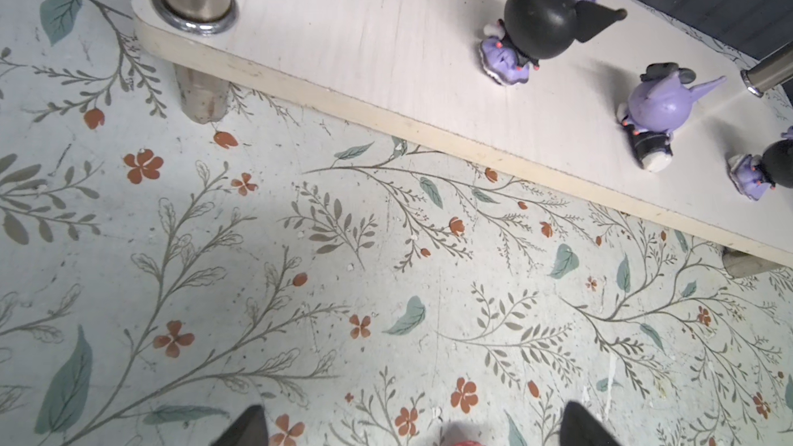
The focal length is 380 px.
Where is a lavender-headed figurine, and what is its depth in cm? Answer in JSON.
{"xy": [656, 111], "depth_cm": 22.9}
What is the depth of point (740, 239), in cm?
26.9
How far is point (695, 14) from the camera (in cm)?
57.5
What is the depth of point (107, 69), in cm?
19.4
